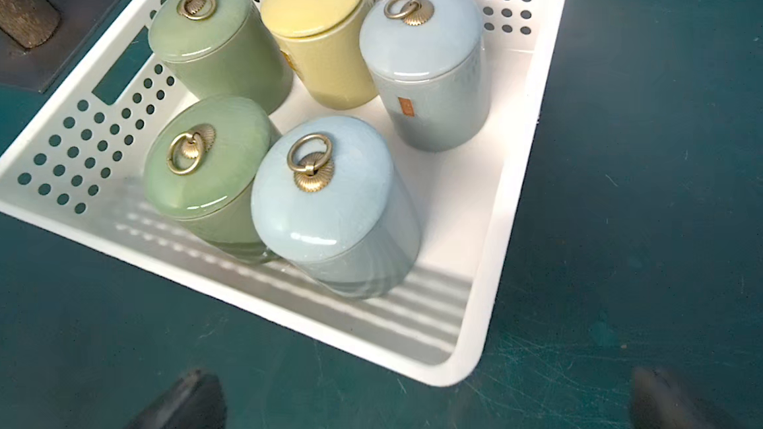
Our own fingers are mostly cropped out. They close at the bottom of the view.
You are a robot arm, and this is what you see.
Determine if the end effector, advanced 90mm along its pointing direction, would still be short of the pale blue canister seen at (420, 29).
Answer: Yes
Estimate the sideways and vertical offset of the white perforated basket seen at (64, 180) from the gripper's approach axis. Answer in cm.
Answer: Shift 26.2cm to the left and 7.4cm down.
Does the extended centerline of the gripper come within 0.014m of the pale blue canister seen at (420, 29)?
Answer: No
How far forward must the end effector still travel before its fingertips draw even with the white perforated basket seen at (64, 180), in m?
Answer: Roughly 0.219m.
